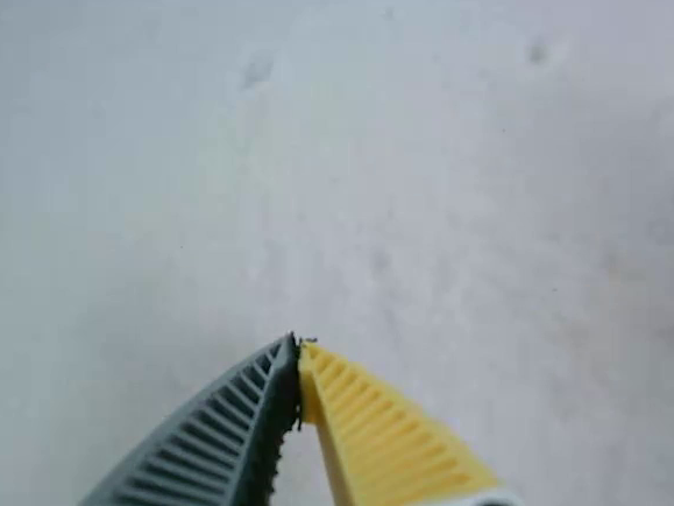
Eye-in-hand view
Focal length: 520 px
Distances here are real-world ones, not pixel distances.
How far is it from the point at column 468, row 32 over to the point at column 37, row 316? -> Close to 24.5 cm.
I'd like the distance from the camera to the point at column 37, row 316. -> The depth is 23.0 cm.
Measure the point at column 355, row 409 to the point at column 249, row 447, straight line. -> I get 2.3 cm.
